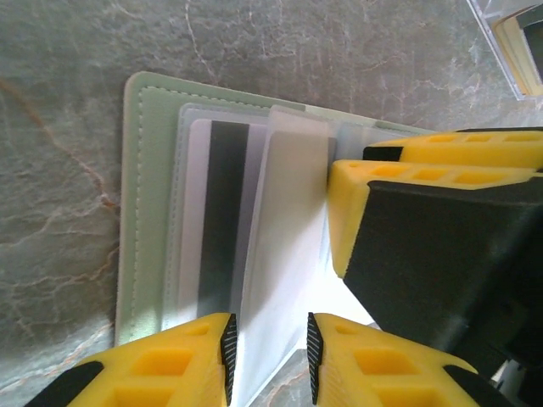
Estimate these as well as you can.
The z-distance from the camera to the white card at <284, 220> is 113mm.
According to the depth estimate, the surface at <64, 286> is 86mm from the camera.
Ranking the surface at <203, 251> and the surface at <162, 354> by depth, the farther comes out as the surface at <203, 251>.
